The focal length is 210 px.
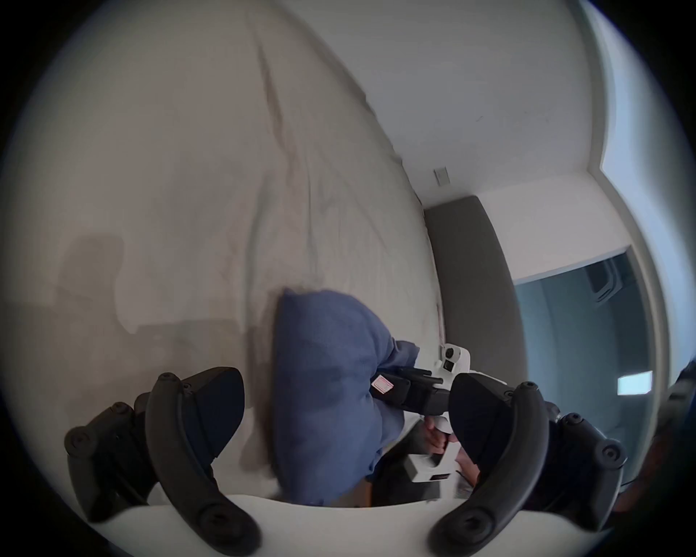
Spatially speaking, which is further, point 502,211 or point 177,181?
point 502,211

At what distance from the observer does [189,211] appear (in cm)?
10.8

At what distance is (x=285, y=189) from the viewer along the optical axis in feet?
0.67

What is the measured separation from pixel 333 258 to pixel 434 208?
160.4 cm

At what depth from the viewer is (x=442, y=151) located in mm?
1168

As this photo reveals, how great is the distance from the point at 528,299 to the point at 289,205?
66.67 inches

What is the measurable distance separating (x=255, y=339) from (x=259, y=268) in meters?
0.06

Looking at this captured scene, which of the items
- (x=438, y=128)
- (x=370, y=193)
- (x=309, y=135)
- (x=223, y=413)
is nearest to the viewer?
(x=223, y=413)

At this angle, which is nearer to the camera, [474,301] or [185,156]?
[185,156]

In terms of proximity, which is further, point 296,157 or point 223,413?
point 296,157

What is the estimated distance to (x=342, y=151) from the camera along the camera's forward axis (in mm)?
382

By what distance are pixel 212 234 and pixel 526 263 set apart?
5.163 ft

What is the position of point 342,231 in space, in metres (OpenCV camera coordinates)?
(-0.009, -0.069, 0.295)

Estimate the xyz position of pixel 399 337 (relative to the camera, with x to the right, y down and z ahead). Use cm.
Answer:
(11.2, 12.7, 43.0)

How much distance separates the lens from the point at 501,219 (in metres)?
1.26

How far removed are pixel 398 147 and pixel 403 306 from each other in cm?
119.1

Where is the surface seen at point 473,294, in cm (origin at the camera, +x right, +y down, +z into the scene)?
(77.0, 9.4, 112.4)

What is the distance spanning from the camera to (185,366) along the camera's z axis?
3.41 inches

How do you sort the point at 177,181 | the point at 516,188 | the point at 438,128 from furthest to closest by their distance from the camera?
the point at 516,188, the point at 438,128, the point at 177,181

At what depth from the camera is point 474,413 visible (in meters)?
0.06

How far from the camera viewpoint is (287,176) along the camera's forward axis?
0.21 metres

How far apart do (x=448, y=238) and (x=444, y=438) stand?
1.41m

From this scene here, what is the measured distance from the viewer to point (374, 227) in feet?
1.43
